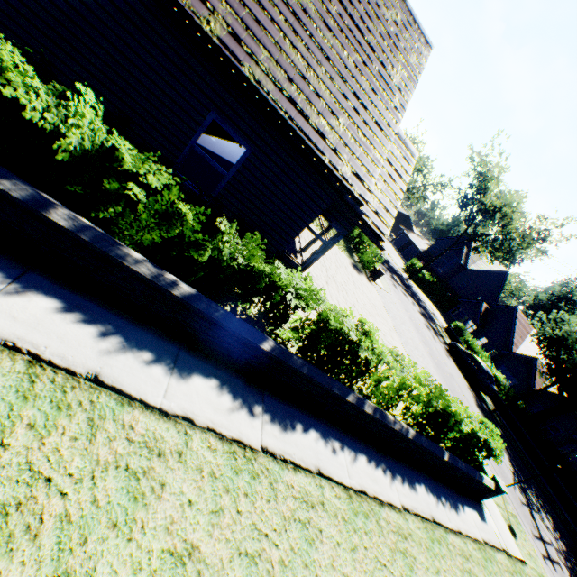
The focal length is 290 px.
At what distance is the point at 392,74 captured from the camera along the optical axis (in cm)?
773

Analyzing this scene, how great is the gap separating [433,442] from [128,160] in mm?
9554

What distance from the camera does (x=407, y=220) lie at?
75.3 m

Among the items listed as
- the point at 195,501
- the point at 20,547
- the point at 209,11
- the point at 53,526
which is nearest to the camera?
the point at 20,547

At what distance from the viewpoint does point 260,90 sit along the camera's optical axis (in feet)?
17.2

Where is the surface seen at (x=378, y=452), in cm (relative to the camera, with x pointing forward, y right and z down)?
(696, 217, 395)

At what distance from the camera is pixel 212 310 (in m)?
4.69

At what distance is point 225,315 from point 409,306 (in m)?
23.9

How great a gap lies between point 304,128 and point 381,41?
4341mm

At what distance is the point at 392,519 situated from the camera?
5.78m

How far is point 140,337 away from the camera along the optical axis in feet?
14.0

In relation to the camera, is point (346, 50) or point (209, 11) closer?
point (209, 11)

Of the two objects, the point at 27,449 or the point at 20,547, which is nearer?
the point at 20,547

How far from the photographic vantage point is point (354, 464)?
237 inches

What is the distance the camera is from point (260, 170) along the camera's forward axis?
6305mm

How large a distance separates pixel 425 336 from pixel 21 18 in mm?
23915

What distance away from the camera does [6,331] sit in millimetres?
3152

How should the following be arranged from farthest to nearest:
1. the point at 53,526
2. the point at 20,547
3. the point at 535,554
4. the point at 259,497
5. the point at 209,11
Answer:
the point at 535,554
the point at 209,11
the point at 259,497
the point at 53,526
the point at 20,547

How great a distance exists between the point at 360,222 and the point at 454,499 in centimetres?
835

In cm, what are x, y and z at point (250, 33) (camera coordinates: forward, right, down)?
(526, -70, -464)

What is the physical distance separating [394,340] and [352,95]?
11.4 m

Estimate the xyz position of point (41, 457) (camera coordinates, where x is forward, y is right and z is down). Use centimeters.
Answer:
(273, -233, 160)

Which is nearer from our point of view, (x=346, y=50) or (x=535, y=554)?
(x=346, y=50)
